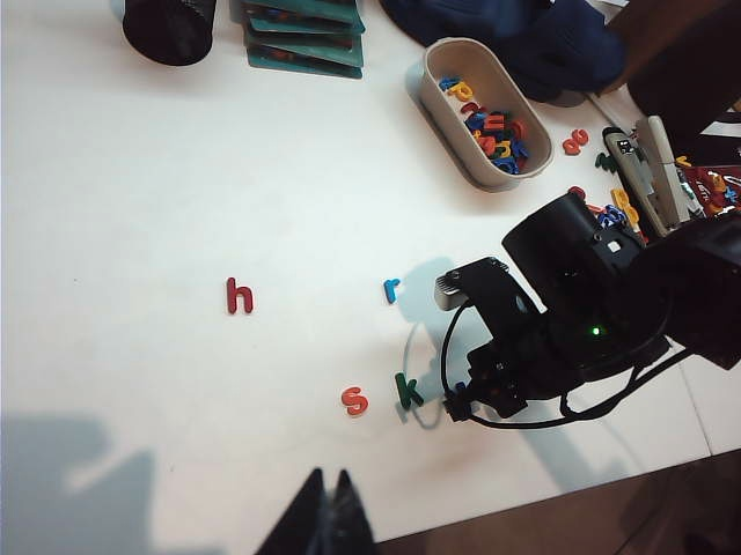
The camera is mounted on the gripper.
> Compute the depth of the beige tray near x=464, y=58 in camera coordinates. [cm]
64.1 centimetres.
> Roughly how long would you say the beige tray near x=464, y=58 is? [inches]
7.3 inches.
